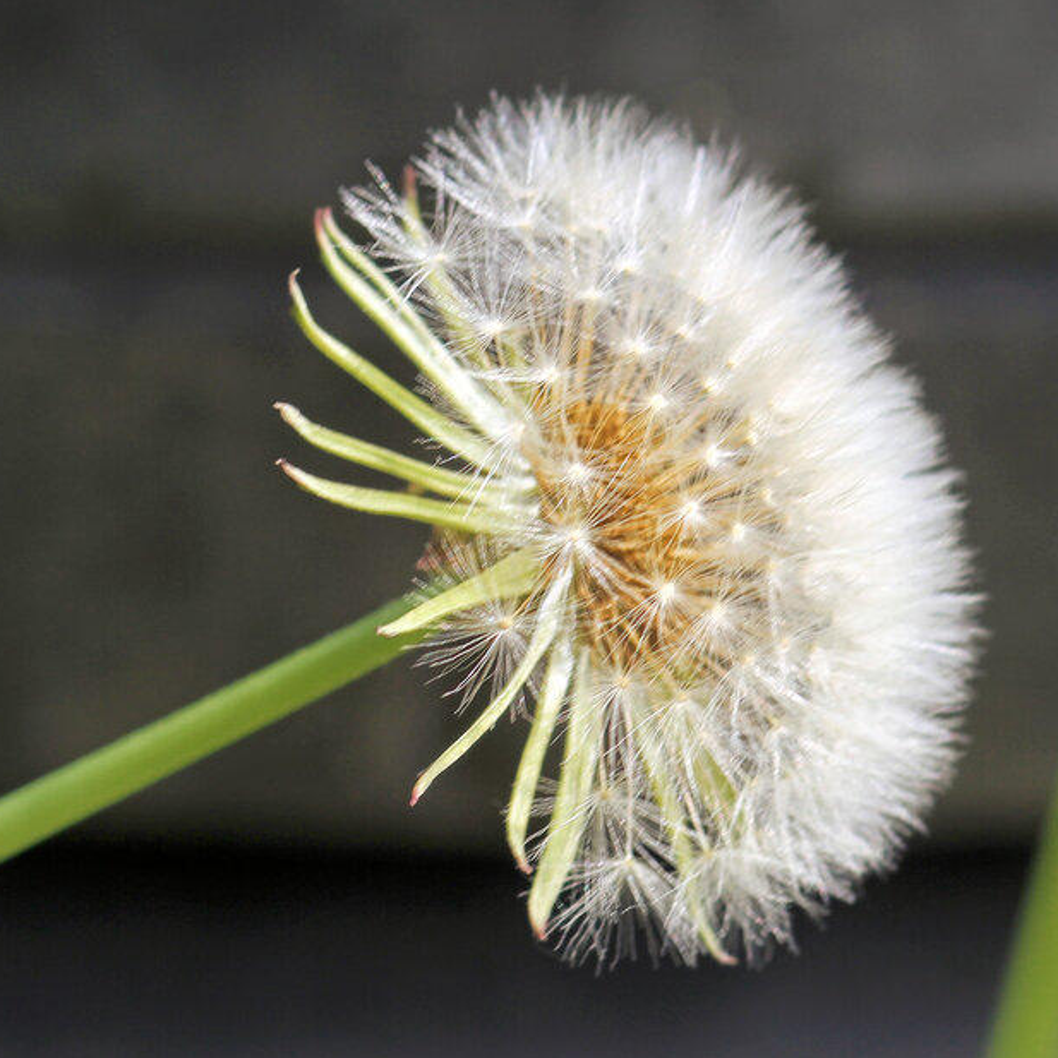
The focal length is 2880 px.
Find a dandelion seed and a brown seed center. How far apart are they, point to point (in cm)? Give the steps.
Dandelion seed: pixel (659, 522), depth ≈ 13.5 cm
Brown seed center: pixel (623, 525), depth ≈ 13.3 cm
Gap across the image ≈ 0.2 cm
Depth gap = 13.5 − 13.3 = 0.2 cm
Straight-line distance = √(gap across the image² + depth gap²) = √(0.2² + 0.2²) = 0.3 cm
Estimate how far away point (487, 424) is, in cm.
13.2
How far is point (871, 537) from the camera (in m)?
0.131
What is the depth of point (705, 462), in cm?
13.4
